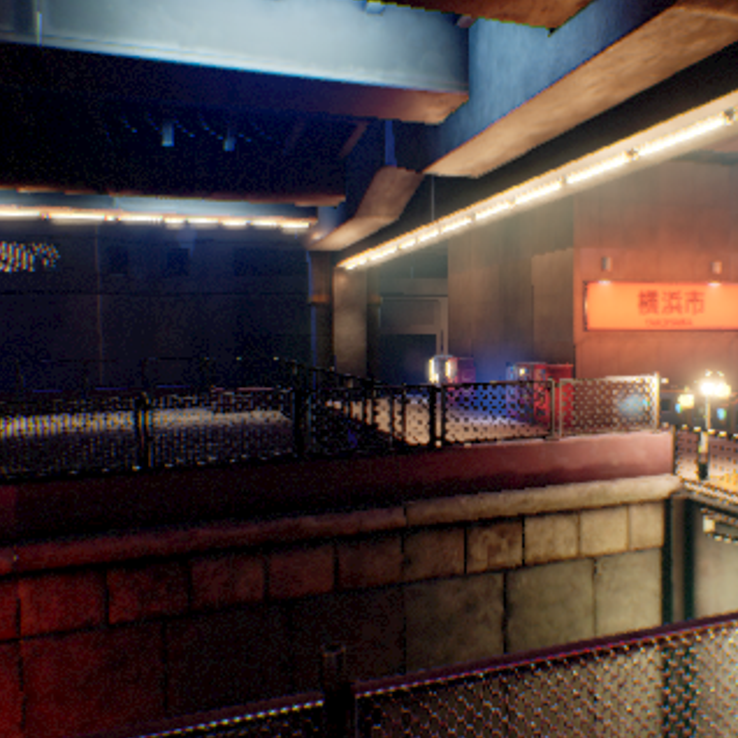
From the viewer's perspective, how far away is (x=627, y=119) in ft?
37.2

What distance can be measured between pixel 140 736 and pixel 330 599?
38.2ft

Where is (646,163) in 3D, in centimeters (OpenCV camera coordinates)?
(512, -377, 1296)

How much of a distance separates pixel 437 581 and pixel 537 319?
14095mm

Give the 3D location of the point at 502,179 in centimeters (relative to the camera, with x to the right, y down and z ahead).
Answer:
(303, -419, 1612)

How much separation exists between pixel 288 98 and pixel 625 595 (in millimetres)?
11970

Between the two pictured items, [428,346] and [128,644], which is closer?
[128,644]

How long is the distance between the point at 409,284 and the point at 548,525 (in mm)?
34277

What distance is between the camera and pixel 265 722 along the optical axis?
87.5 inches

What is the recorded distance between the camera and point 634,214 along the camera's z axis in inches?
926

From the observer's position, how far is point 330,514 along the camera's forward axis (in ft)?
42.9

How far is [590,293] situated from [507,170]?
8510 millimetres

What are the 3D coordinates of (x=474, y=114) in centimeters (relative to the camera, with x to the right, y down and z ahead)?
(207, -479, 1380)

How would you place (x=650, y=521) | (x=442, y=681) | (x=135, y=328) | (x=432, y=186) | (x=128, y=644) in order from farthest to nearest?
(x=135, y=328)
(x=432, y=186)
(x=650, y=521)
(x=128, y=644)
(x=442, y=681)

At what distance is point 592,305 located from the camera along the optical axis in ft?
75.7

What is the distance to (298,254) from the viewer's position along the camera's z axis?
152 feet

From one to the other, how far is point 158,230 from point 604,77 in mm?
39114

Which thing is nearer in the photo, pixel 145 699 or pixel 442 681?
pixel 442 681

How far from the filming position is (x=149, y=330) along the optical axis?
46.4 metres

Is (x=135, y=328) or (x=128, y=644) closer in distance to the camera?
(x=128, y=644)

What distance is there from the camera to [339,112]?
50.5 ft

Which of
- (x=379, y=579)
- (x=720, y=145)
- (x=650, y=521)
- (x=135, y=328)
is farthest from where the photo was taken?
(x=135, y=328)

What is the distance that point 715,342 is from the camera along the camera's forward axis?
24.5m
